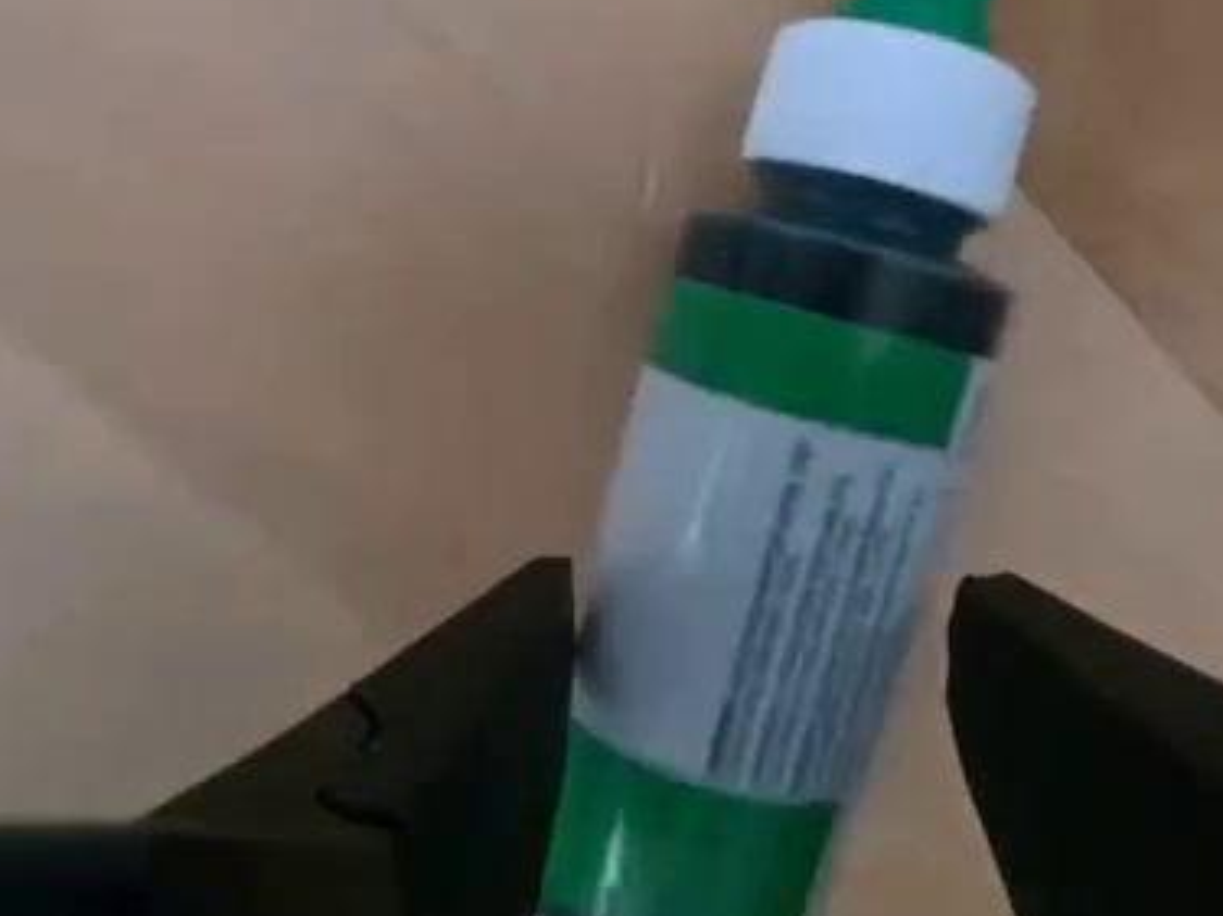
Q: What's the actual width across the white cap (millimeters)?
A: 14mm.
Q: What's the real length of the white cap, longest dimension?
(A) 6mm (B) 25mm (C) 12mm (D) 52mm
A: (B) 25mm
